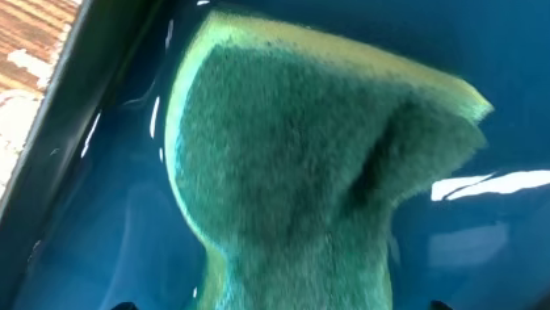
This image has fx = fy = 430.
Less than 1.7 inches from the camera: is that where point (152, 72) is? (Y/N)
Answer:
N
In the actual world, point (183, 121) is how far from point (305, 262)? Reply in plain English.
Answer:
Best guess: 1.8 inches.
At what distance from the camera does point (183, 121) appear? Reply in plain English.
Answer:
Around 3.5 inches.
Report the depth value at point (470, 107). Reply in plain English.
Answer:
Looks like 3.7 inches.
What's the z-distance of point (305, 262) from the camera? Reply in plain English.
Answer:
Maybe 4.2 inches.
